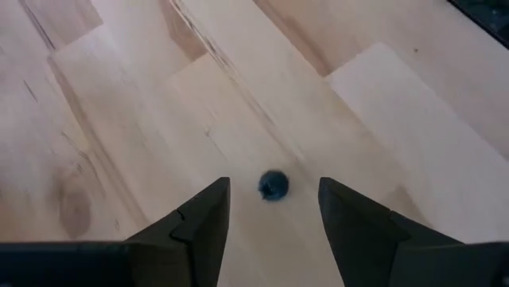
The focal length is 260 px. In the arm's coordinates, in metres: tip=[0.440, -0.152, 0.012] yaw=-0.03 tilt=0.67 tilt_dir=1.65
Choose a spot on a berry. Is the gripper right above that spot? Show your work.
Berry: pixel (273, 185)
Spot straight below the gripper: (280, 196)
Error right in the image ≈ -0.003 m
Error up in the image ≈ 0.006 m
Image right, in the arm's axes = (cos(yaw), sin(yaw)) = (cos(-0.03), sin(-0.03)) = (1.000, -0.030)
Image up, in the arm's axes = (-sin(yaw), cos(yaw)) = (0.030, 1.000)
Move = error right · image right + error up · image up = -0.003 · (1.000, -0.030) + 0.006 · (0.030, 1.000) = (-0.003, 0.006) m
Target = tip + move = (0.440, -0.152) + (-0.003, 0.006) = (0.437, -0.146) m
Length of the move = √((-0.003)² + 0.006²) = 0.007 m
Lined up (within 0.02 m)? 0.007 < 0.02, so yes
